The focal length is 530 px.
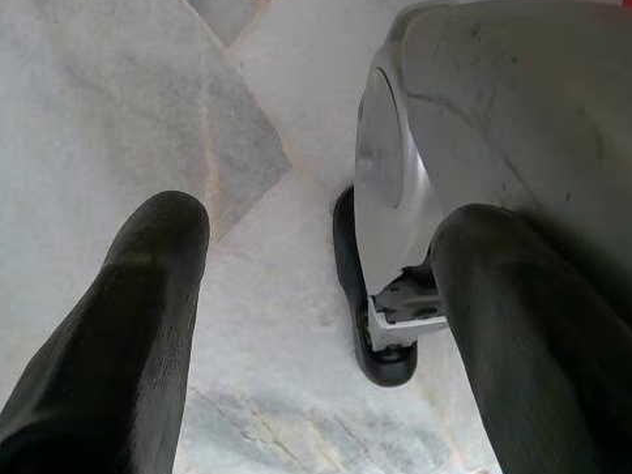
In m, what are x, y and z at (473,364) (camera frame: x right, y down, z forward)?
(0.025, 0.020, 0.087)

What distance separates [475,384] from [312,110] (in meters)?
0.47

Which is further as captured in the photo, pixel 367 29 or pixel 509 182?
pixel 367 29

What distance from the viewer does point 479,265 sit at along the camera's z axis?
0.08 metres

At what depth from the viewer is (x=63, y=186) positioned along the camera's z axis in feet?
1.77

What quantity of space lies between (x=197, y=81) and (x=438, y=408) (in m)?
0.42

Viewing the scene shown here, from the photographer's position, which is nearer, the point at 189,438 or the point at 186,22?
the point at 186,22

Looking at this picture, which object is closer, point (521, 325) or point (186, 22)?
point (521, 325)

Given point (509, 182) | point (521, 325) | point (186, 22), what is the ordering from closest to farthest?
point (521, 325) → point (509, 182) → point (186, 22)

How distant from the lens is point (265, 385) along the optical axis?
1.860ft

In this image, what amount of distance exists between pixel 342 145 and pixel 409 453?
334 millimetres

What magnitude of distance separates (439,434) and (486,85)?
21.02 inches

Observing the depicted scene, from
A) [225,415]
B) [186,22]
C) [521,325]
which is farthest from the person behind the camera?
[225,415]

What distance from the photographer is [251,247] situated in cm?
55.0

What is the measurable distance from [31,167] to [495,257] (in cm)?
56.6

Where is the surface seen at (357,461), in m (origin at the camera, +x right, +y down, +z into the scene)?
(0.042, 0.239, 0.581)

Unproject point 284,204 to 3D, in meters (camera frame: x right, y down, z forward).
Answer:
(-0.034, -0.034, 0.545)

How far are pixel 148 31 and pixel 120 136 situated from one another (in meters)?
0.11

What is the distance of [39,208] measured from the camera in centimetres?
54.1

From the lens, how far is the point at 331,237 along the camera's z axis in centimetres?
55.0

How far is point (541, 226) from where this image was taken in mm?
92

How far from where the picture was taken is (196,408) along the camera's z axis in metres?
0.57

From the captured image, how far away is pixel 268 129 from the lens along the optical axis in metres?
0.54
